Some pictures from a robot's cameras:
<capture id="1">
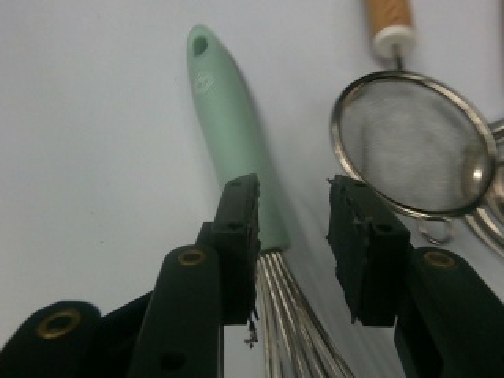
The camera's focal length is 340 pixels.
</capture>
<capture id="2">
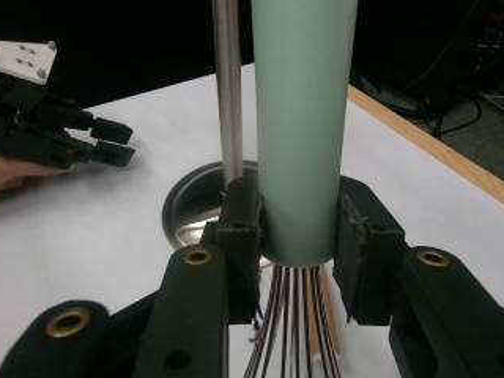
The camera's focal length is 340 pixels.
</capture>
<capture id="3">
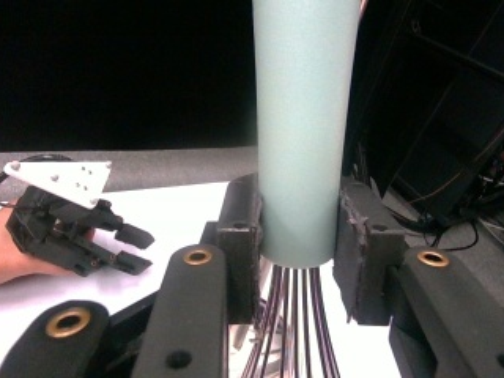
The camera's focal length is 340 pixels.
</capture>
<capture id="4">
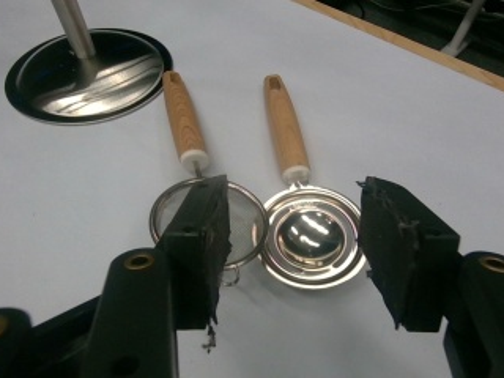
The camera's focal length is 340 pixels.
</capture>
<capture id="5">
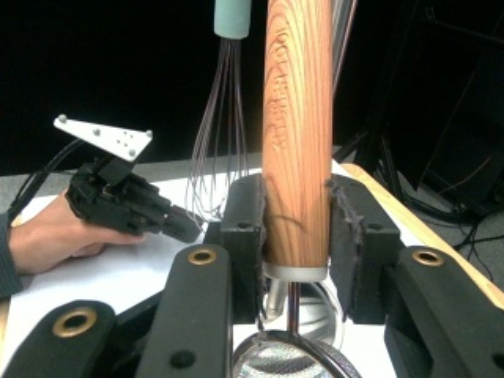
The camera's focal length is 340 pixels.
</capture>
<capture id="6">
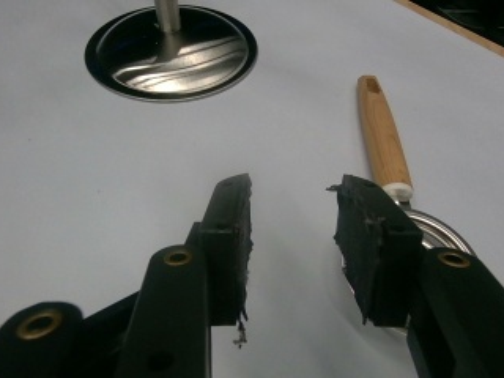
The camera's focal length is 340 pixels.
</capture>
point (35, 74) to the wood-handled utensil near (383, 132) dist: 271 mm
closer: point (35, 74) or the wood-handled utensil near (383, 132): the wood-handled utensil near (383, 132)
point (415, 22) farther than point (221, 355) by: 188 mm
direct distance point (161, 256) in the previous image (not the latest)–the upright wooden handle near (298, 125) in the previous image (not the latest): 350 mm
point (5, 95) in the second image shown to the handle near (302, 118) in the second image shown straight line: 302 mm
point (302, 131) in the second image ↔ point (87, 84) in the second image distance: 1314 mm
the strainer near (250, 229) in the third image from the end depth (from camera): 226 mm
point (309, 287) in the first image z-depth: 148 mm
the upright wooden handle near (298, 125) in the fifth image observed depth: 101 mm
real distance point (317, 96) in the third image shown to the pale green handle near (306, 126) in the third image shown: 7 mm
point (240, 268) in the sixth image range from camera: 78 mm
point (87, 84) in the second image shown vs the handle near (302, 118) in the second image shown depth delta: 1124 mm
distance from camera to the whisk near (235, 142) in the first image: 156 mm
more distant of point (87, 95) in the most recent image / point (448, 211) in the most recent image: point (87, 95) in the most recent image
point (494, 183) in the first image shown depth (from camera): 128 mm
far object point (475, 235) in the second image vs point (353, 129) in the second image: point (353, 129) in the second image
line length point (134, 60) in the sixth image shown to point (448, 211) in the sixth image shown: 261 mm
